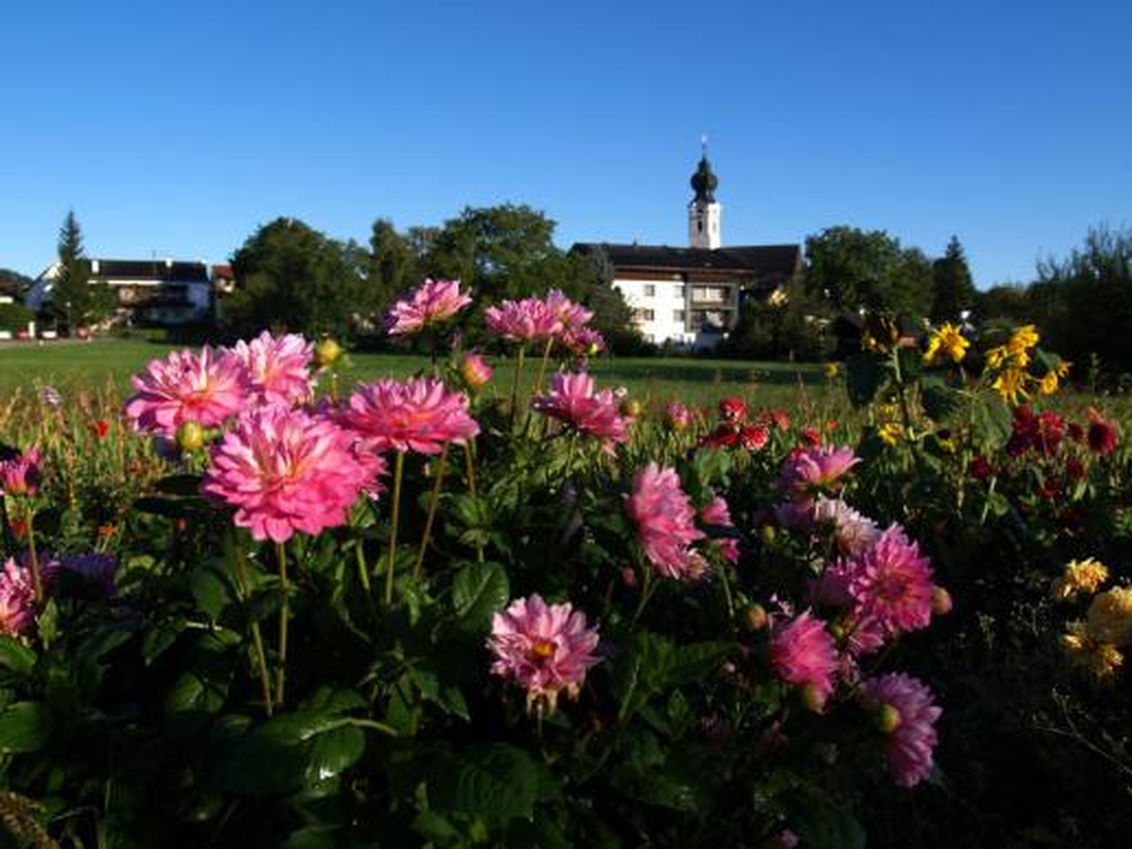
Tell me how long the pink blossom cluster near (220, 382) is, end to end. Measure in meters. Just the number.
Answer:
0.207
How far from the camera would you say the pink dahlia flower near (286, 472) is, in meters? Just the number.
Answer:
1.674
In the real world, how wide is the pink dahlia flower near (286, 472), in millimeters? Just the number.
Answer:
165
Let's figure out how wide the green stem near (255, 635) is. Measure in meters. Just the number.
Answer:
0.007
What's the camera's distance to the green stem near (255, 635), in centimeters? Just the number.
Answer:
169.3
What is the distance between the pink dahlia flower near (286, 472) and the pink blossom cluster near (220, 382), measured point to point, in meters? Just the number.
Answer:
0.123
